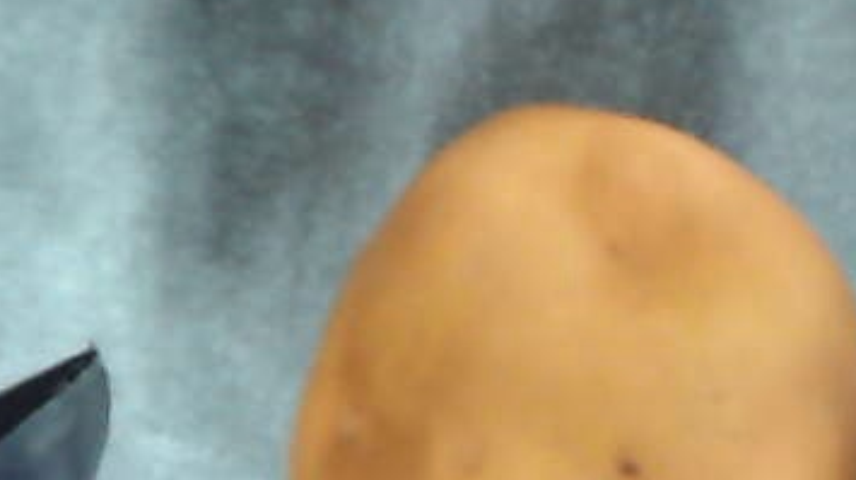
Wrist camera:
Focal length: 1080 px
Please estimate the fingertips' distance from the potato seen at [582, 461]. In centimetres, please.

About 3.6 centimeters

